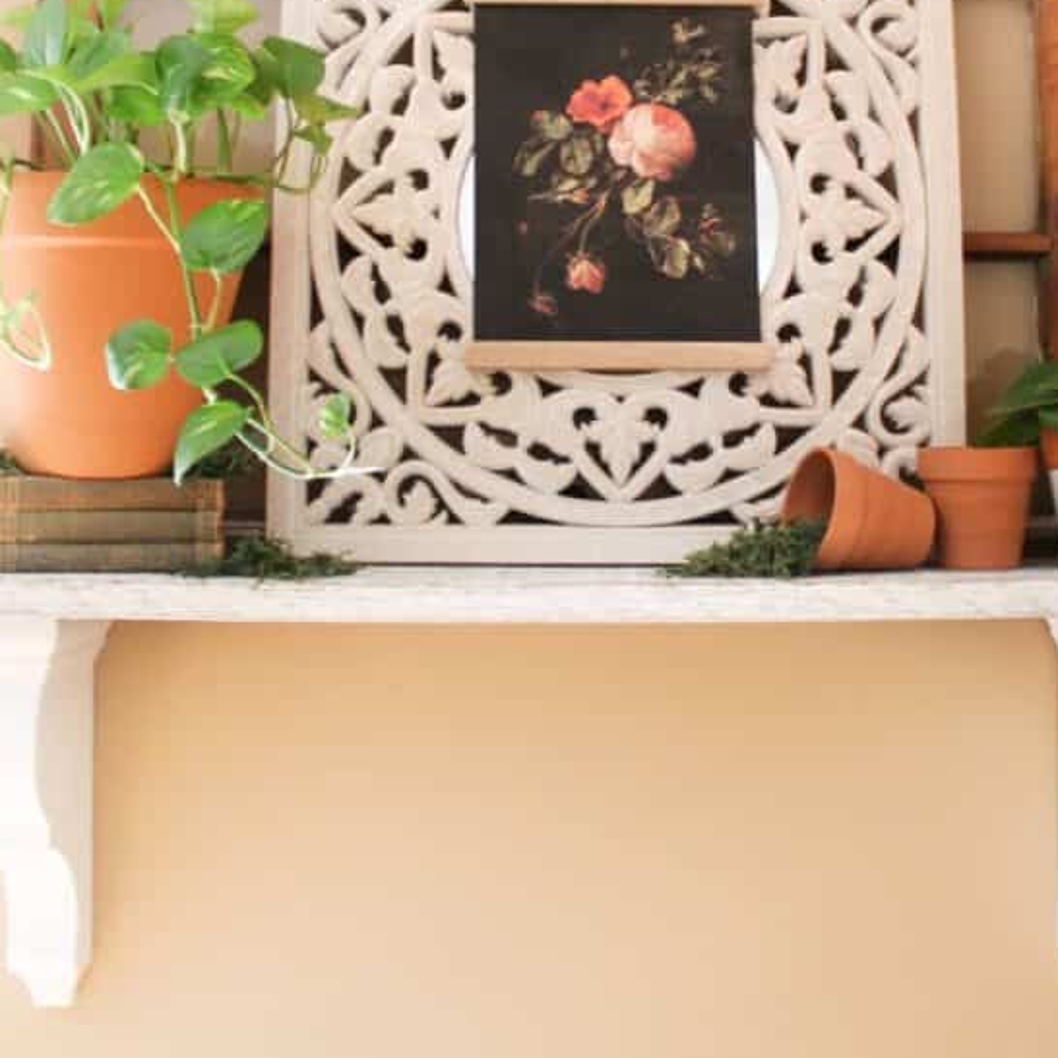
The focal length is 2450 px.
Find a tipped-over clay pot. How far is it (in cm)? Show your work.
Position in the image: (859, 514)
Endpoints: (791, 475), (929, 553)
Size in pixels = √((929 - 791)² + (553 - 475)²) = 159 px
Real size ≈ 10.4 cm
Distance from the camera = focal length × real size / size in pixels = 2450 × 10.4 / 159 = 160.3 cm
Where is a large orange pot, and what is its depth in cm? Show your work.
Position in the image: (84, 324)
Endpoints: (61, 173), (99, 475)
Size in pixels = √((99 - 61)² + (475 - 173)²) = 304 px
Real size ≈ 19.9 cm
Distance from the camera = focal length × real size / size in pixels = 2450 × 19.9 / 304 = 160.4 cm
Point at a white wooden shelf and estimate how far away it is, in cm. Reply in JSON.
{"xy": [572, 595], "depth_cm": 154.9}
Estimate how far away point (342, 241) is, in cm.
175.2
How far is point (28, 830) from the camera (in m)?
1.64
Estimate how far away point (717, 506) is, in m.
1.71
